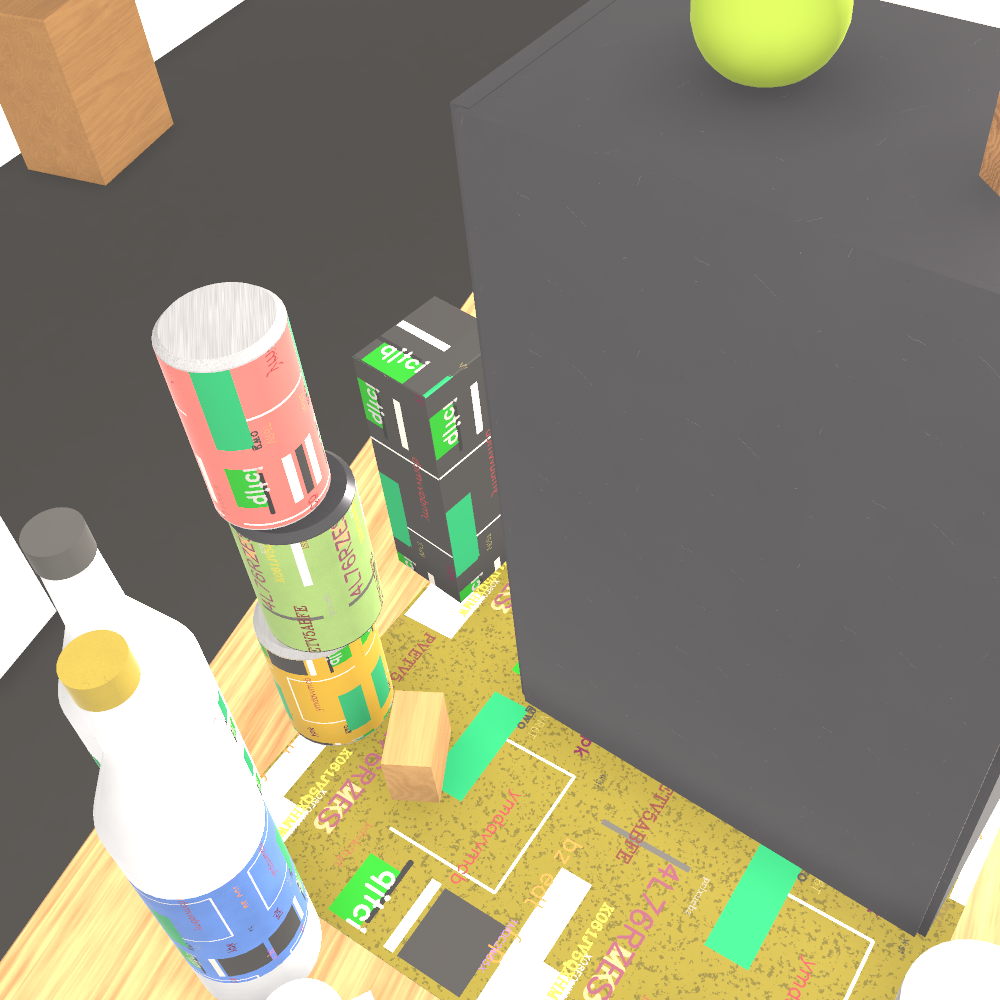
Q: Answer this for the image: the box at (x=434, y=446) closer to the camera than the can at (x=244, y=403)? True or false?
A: False
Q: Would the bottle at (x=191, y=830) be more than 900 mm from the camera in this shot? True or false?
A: False
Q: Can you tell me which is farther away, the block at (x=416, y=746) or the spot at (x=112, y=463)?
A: The spot at (x=112, y=463)
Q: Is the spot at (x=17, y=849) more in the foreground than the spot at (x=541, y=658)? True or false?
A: False
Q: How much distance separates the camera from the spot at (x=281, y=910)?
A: ~645 mm
